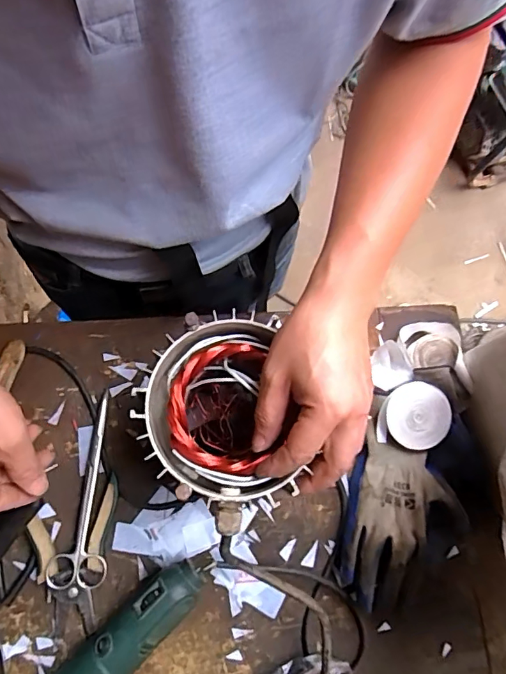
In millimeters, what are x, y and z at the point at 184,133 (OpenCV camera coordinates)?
(-40, -120, 270)

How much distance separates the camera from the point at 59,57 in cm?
22.3

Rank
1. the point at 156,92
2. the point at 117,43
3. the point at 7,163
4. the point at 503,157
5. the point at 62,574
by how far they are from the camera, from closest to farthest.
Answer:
the point at 117,43 < the point at 156,92 < the point at 7,163 < the point at 62,574 < the point at 503,157

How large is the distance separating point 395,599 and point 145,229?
41.3cm

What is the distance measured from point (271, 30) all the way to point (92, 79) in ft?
0.32

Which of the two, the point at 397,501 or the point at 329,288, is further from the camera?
the point at 397,501

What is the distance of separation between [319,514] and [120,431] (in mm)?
229

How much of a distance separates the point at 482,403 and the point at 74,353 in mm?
439

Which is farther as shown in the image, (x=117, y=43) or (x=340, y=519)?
(x=340, y=519)

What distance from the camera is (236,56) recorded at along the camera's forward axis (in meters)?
0.25

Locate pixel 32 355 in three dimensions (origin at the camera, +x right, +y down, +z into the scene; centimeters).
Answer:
(-24.2, 2.0, 50.4)

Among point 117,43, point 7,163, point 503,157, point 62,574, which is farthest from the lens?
point 503,157

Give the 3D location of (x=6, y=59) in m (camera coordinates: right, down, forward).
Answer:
(-0.123, -0.138, 0.224)

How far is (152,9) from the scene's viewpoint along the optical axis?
20.7 cm

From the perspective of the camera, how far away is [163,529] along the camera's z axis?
0.48 meters

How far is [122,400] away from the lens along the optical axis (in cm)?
50.8

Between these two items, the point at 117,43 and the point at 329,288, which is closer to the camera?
the point at 117,43

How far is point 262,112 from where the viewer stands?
0.29 metres

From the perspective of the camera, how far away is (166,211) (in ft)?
1.10

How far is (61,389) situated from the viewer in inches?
19.89

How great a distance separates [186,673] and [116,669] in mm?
74

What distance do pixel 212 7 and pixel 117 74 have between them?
60 mm

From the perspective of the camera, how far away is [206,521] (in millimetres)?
486
